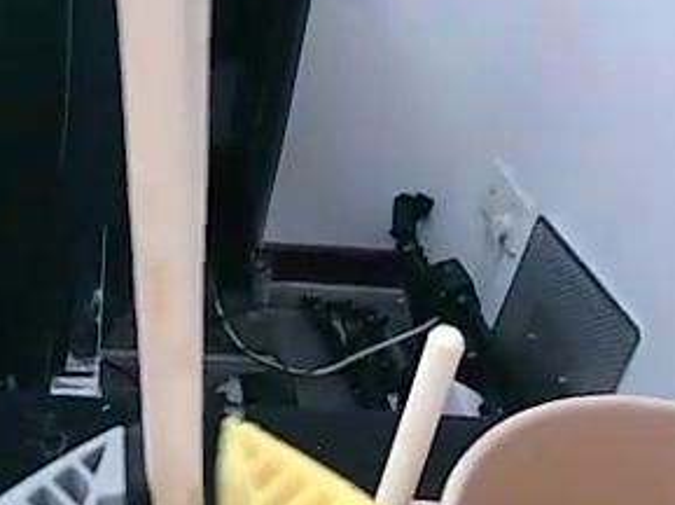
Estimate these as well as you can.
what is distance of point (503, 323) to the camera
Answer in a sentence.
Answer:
Point (503, 323) appears at a camera distance of 66.2 in.
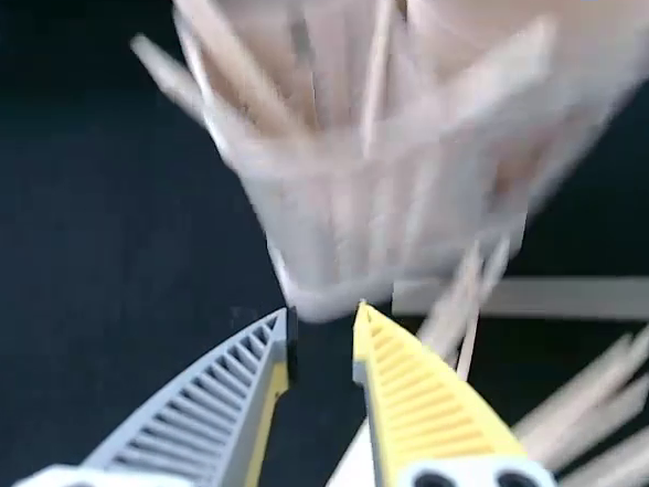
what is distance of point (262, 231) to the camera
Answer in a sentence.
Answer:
Point (262, 231) appears at a camera distance of 11.4 in.
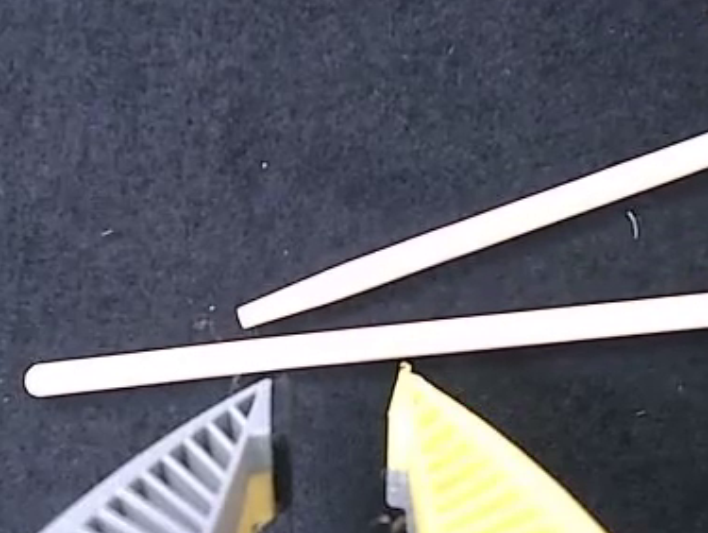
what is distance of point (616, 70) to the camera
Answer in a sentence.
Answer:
Point (616, 70) appears at a camera distance of 6.1 in.
